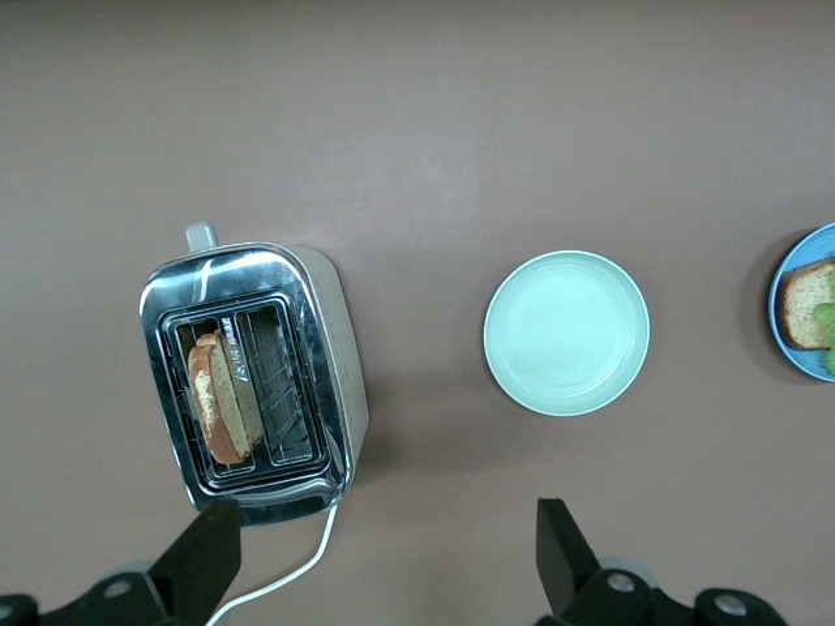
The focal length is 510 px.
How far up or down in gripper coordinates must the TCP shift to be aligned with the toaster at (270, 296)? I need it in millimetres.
up by 57
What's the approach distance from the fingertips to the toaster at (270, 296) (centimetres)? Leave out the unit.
27
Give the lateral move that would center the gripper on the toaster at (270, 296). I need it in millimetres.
left by 117
